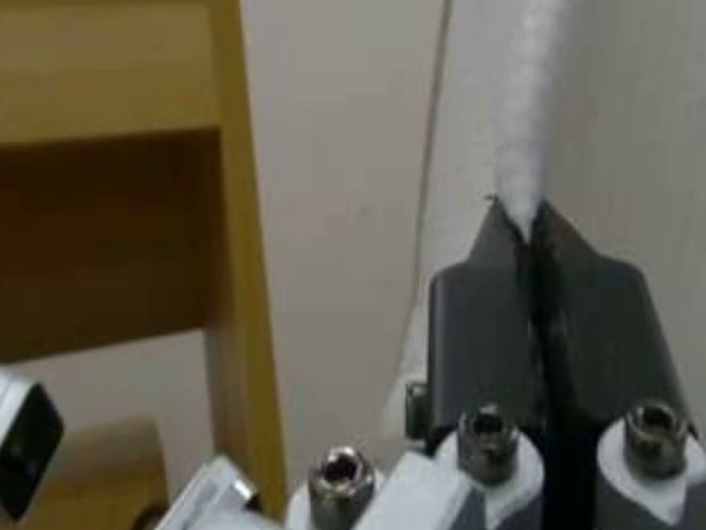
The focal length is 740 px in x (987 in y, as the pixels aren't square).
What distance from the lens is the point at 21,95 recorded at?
0.58 meters

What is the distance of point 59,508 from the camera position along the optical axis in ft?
2.23

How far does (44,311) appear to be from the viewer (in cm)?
73.2

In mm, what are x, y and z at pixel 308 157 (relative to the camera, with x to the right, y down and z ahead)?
(-78, -152, 1402)

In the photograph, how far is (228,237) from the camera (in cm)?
62.6

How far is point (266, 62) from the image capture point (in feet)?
4.54

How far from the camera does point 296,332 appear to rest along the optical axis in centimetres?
136.8

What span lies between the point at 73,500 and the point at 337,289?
2.480 feet

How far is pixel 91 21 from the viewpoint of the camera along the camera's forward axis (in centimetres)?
58.5

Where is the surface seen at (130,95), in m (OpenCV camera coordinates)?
(-0.170, -0.100, 0.600)

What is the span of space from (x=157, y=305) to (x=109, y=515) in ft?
0.52

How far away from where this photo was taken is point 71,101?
58.6 centimetres
